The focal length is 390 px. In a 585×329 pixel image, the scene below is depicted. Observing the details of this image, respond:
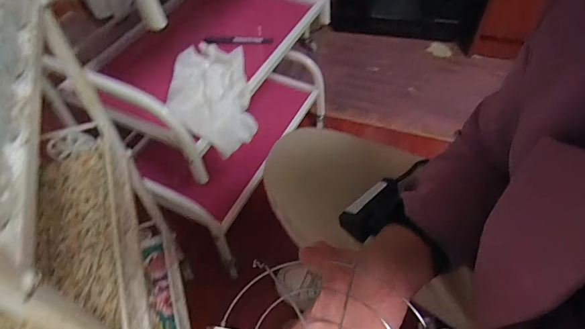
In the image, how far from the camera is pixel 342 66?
123.4cm

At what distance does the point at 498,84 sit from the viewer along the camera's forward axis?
46.89 inches

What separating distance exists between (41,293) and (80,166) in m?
0.363

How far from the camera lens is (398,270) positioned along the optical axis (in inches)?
13.19

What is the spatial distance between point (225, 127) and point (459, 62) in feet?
3.145

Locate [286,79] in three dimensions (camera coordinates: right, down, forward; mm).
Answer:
(-15, -221, 1021)

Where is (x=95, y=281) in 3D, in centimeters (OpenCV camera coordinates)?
(-23.3, 13.9, 46.4)

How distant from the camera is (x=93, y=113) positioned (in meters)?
0.503

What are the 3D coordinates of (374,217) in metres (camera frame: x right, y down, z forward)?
(0.083, 0.054, 0.394)

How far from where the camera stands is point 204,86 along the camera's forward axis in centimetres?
66.8

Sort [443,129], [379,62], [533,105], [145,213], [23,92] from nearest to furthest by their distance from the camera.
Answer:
[533,105] → [23,92] → [145,213] → [443,129] → [379,62]

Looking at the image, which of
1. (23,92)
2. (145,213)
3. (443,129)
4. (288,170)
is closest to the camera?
(23,92)

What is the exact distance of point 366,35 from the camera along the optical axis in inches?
51.68

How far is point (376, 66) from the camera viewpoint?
126.0 cm

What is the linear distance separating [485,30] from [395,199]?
3.287 feet

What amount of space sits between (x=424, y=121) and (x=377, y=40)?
0.359 m

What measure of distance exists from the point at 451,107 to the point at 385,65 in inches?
9.88

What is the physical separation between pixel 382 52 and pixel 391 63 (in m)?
0.055

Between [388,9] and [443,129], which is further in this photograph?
[388,9]

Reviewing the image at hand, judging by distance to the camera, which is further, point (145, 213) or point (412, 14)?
point (412, 14)

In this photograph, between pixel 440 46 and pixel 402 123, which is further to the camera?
pixel 440 46

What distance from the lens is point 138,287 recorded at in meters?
0.450

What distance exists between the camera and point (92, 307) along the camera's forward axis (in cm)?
44.5
